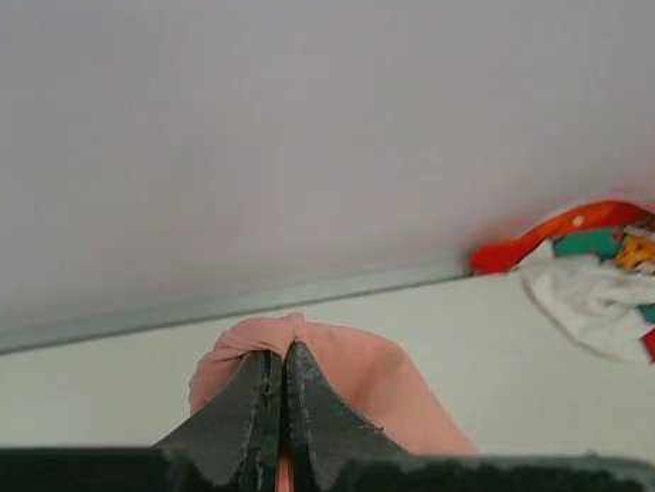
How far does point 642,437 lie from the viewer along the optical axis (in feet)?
1.752

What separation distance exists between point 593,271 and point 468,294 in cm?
12.8

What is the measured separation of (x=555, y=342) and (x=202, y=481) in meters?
0.604

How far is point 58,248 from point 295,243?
21.5 cm

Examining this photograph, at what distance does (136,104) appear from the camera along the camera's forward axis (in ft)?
1.207

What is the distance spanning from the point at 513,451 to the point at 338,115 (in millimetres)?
345

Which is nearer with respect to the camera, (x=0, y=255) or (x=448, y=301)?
(x=0, y=255)

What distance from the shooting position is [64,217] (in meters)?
0.436

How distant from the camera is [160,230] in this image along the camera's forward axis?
0.477 m

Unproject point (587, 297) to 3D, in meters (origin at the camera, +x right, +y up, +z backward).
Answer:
(0.270, -0.054, -0.596)

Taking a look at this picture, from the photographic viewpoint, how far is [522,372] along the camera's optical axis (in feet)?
1.849

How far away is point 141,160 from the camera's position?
1.340 ft

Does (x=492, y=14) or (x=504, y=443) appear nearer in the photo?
(x=492, y=14)

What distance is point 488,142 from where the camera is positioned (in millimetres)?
491

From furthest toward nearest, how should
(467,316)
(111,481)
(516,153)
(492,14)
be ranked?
(467,316) > (516,153) > (492,14) > (111,481)

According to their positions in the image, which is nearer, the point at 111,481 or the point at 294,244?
the point at 111,481

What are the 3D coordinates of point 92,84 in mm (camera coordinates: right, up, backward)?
(-149, 102, -348)

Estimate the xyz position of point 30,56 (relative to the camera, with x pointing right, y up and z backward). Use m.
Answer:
(-0.175, 0.112, -0.322)

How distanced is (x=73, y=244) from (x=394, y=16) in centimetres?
31.3

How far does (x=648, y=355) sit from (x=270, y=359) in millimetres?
576

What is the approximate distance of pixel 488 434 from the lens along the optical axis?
524 mm

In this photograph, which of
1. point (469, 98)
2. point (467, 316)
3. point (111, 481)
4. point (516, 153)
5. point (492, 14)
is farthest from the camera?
point (467, 316)

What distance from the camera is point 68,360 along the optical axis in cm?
53.1
